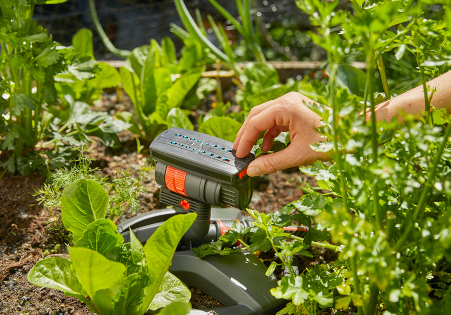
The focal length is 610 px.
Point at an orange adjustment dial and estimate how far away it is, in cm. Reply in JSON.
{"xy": [175, 180], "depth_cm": 76.6}
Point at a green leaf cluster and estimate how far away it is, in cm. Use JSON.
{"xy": [162, 85], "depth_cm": 105.4}
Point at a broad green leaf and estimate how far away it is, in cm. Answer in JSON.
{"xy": [82, 205], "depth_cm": 71.8}
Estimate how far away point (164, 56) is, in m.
1.166
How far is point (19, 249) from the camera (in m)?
0.806
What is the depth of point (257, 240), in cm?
70.2
